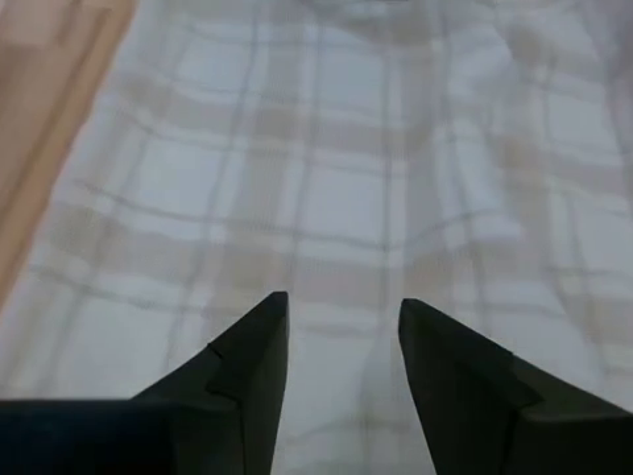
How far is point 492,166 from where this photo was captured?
21.3cm

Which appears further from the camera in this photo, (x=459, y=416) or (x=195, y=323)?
(x=195, y=323)

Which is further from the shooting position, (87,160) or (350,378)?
(87,160)

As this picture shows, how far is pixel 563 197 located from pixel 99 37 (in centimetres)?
26.0

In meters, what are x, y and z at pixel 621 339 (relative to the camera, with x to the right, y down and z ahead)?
(0.122, 0.041, 0.172)

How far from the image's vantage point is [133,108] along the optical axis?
0.691 ft

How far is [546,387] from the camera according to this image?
6.4cm

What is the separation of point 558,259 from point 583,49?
165 mm

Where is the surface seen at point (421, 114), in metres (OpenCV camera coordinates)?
(0.055, -0.065, 0.228)

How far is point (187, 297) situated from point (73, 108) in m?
0.120

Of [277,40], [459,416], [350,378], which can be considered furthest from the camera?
[277,40]

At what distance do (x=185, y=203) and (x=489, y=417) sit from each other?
15.2 cm

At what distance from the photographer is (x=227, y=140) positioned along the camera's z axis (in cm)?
20.6

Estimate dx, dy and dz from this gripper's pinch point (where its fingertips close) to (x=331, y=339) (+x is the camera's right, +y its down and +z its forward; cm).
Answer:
(-0.2, 1.9, 5.1)

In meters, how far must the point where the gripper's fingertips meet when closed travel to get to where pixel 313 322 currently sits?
0.056

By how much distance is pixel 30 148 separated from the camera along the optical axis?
0.192 meters

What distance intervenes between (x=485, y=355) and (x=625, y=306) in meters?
0.145

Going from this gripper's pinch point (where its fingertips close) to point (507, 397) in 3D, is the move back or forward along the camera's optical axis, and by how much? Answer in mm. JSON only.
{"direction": "back", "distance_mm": 48}

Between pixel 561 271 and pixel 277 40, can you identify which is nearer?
pixel 561 271

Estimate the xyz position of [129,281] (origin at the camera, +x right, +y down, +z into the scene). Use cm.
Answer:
(-7.2, 1.7, 16.3)

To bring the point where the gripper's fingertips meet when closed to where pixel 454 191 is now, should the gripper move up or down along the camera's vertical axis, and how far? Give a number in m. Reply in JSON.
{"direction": "up", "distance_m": 0.040}

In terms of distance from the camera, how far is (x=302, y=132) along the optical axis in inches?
8.39

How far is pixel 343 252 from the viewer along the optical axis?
180 millimetres

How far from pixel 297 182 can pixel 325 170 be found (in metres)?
0.015

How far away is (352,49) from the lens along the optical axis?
0.251 metres

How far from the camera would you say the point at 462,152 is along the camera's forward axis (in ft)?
0.710

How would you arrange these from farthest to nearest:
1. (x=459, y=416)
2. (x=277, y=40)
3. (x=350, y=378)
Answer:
(x=277, y=40), (x=350, y=378), (x=459, y=416)
